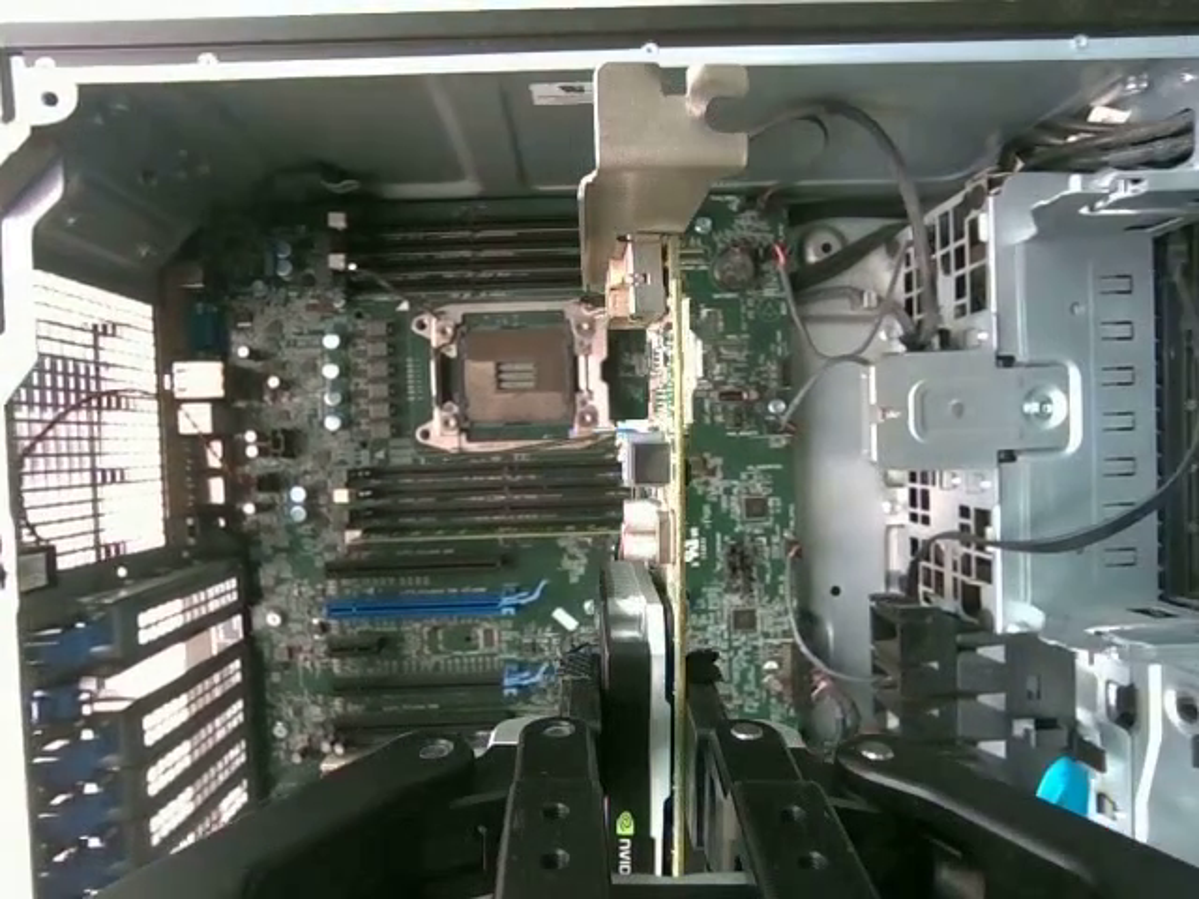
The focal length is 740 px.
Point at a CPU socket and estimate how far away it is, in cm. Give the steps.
Pixel: (514, 366)
Edges: (431, 379), (601, 372)
Size in the image = sqrt((601 - 431)^2 + (379 - 372)^2) = 170 px
Real size ≈ 8.7 cm
Depth = focal length * real size / size in the image = 740 * 8.7 / 170 = 37.9 cm
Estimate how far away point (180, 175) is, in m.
0.313
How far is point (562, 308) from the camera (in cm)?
38.0
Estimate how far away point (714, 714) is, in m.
0.122
